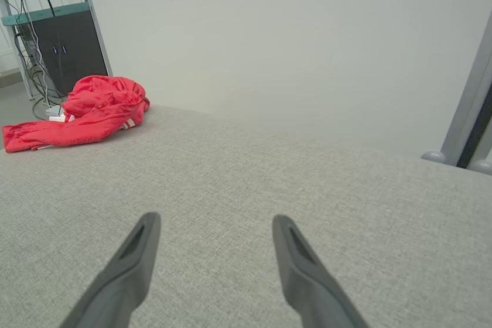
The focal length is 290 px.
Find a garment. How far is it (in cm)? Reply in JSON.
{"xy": [80, 119], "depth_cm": 39.4}
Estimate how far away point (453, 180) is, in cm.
25.8
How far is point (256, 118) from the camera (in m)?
0.725
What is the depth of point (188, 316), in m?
0.164
